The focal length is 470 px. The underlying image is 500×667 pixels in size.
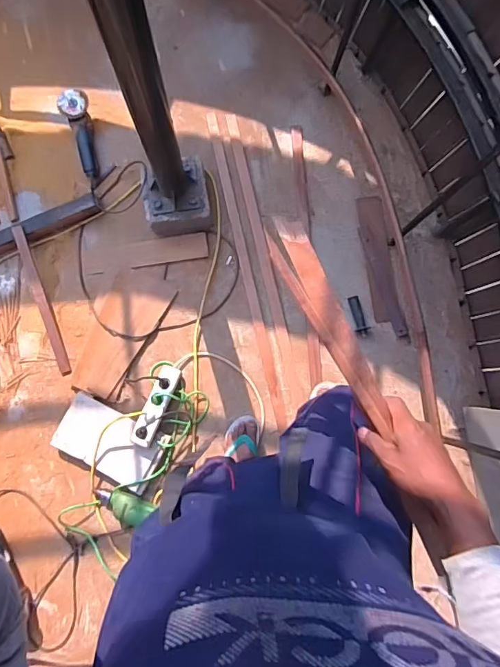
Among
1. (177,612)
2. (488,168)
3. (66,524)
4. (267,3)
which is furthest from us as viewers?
(267,3)

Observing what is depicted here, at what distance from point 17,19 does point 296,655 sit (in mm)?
1994

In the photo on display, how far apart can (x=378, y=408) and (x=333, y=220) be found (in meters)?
0.96

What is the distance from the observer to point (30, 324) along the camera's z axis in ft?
4.60

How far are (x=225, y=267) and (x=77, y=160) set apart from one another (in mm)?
606

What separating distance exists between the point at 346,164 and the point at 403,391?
0.72 m

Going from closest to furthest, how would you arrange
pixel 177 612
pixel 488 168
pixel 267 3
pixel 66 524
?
pixel 177 612
pixel 488 168
pixel 66 524
pixel 267 3

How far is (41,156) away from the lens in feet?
4.73

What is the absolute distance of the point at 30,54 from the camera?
1.52 meters

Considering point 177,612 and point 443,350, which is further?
point 443,350

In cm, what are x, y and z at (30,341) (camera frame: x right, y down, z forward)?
(-69.0, 1.9, 140.4)

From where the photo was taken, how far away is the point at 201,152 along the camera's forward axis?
146.3cm

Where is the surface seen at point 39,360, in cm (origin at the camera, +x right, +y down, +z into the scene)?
(-65.8, 7.9, 140.8)

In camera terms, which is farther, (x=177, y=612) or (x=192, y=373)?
(x=192, y=373)

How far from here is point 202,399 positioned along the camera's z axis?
141.1 cm

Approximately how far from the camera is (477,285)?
1.41 m

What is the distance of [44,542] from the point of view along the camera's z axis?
136.3cm

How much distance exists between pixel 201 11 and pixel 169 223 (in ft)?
2.59

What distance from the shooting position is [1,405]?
1.38m

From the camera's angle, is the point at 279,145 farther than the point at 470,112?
Yes

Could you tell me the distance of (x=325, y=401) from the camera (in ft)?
2.89

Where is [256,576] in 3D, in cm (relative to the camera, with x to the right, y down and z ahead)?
(0.2, 15.5, 31.7)

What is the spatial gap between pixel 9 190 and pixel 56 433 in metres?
0.80
